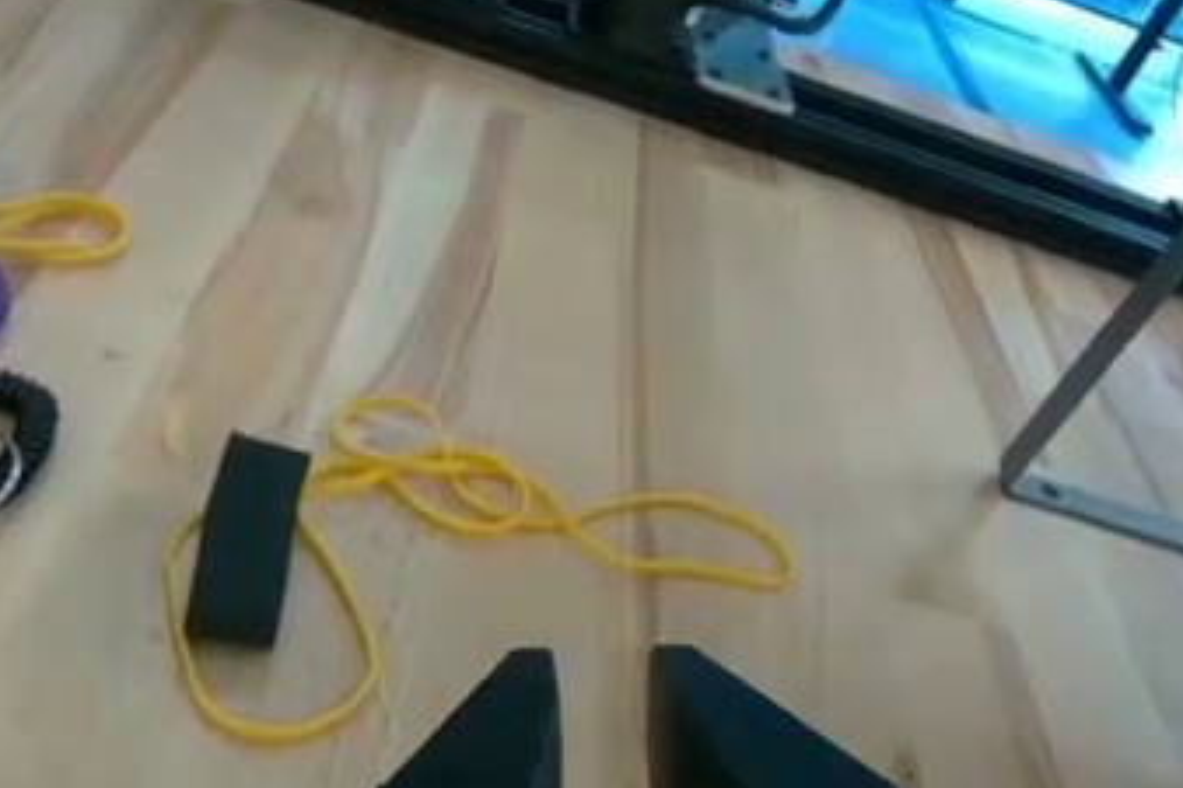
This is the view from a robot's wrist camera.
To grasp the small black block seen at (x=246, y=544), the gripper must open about 2.1 cm.
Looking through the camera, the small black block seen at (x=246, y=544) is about 25.9 cm away.
